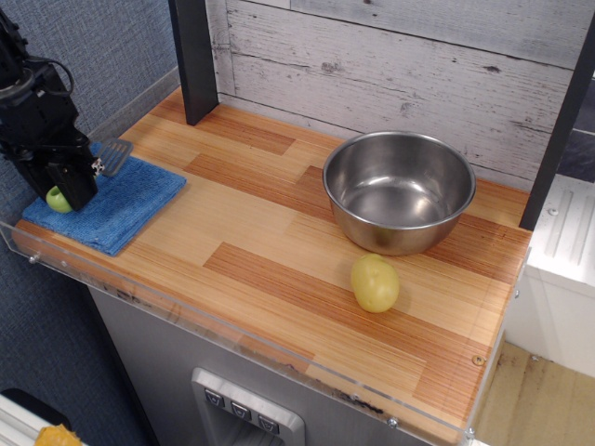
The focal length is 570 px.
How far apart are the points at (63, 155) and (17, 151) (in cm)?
5.1
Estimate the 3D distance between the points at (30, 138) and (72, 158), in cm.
3.2
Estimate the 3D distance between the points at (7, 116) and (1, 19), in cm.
7.1
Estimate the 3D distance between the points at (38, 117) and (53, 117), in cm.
1.3
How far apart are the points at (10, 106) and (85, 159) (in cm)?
6.1
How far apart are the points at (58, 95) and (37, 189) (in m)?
0.08
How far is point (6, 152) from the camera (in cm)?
46.1
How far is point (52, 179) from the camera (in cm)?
47.2
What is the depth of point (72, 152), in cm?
43.2
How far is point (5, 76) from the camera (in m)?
0.39
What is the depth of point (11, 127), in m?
0.42
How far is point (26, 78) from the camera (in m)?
0.40
